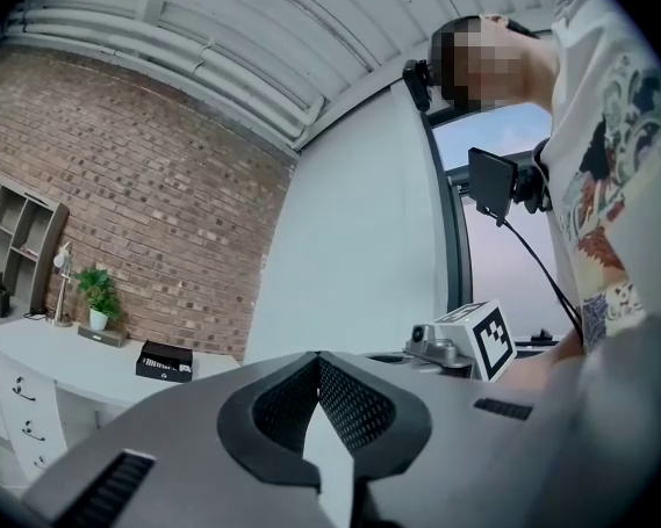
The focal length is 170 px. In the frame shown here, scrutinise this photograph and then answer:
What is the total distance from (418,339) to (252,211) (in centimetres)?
137.5

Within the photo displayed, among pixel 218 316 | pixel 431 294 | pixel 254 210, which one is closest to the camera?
pixel 431 294

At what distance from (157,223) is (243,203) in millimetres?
618

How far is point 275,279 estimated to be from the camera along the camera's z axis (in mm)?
1115

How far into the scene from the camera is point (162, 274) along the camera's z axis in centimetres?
78.1

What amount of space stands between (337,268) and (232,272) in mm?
791

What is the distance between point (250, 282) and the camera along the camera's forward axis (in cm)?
119.7

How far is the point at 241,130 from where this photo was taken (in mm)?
1199

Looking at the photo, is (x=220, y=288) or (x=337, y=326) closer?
(x=337, y=326)

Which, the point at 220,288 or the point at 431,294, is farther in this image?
the point at 220,288

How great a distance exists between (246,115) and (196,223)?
3.257 feet

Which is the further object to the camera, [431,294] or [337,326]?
[337,326]

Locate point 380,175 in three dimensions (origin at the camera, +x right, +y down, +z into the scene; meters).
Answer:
(0.239, -0.416, 0.773)

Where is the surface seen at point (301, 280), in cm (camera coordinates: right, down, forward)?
(-15.3, 8.6, 91.4)

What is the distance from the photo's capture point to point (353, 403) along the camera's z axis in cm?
6.9

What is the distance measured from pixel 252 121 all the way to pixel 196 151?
603 millimetres

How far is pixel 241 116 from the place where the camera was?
1.16 m

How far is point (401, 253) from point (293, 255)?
2.206 feet

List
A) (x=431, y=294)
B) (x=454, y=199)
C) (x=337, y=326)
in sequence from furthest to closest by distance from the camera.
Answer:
1. (x=454, y=199)
2. (x=337, y=326)
3. (x=431, y=294)

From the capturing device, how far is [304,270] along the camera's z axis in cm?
92.2

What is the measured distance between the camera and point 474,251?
725 mm

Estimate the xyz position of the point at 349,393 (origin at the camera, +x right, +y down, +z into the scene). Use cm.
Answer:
(1.0, 6.3, 7.3)

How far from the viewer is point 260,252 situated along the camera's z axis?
1.28m
